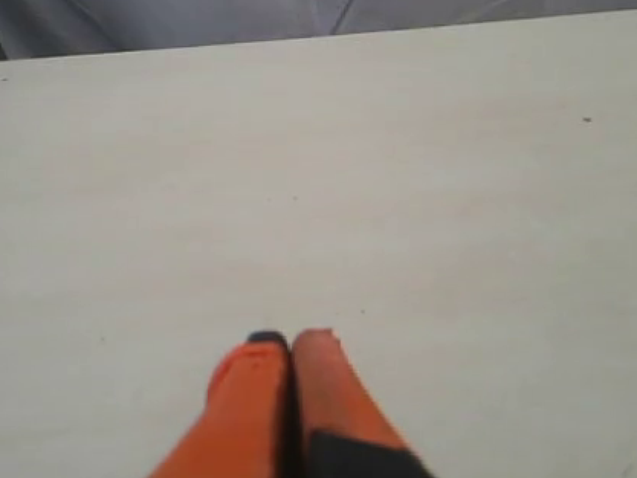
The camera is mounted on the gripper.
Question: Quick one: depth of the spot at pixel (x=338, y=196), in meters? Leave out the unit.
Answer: 0.462

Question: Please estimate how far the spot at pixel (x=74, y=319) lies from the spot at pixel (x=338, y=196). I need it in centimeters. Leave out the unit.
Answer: 17.3

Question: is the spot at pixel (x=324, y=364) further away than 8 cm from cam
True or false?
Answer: True

